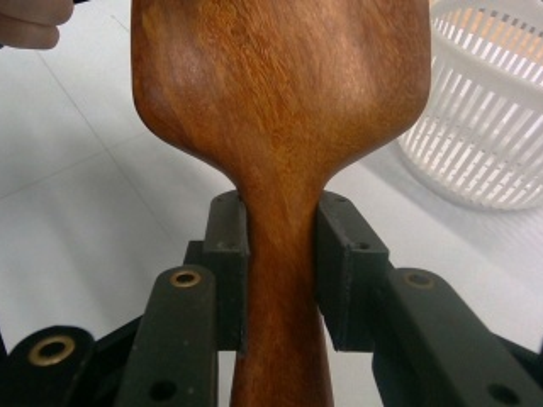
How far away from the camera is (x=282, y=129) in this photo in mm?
82

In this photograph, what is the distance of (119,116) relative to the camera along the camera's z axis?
309mm

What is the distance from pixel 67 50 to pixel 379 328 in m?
0.414

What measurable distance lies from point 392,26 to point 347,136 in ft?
0.087

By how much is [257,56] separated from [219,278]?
4.8cm

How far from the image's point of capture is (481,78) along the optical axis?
0.211m

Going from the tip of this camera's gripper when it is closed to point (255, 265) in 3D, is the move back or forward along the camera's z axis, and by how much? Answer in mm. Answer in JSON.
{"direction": "back", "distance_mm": 26}

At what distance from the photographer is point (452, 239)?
254 millimetres

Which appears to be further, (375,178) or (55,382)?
(375,178)

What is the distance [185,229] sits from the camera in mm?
245

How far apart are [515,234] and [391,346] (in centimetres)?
24.0

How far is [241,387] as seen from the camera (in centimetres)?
8.4

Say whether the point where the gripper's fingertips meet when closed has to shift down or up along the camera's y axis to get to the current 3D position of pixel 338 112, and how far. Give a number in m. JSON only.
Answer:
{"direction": "up", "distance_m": 0.027}

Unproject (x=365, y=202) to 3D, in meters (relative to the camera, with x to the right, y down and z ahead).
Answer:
(0.066, -0.001, 0.269)

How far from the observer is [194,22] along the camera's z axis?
79mm

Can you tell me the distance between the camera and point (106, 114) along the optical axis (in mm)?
309

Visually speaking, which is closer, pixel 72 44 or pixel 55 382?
pixel 55 382

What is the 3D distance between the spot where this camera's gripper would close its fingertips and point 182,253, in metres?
0.137

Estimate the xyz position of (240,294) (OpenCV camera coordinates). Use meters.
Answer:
(-0.006, 0.018, 0.073)

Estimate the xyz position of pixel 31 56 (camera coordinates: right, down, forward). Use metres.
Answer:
(-0.243, -0.149, 0.353)

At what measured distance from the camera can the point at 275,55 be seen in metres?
0.080

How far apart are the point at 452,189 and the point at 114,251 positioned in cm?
23.4

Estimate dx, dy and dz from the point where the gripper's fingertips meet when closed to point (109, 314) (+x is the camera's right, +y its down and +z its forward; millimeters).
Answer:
(-94, 58, 94)

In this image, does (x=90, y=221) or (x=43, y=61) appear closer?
(x=90, y=221)

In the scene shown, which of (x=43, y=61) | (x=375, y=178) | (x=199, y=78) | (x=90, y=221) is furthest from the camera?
(x=43, y=61)

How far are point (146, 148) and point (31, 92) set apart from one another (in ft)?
0.452

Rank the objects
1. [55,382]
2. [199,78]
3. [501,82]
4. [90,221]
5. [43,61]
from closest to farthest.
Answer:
[55,382] → [199,78] → [501,82] → [90,221] → [43,61]
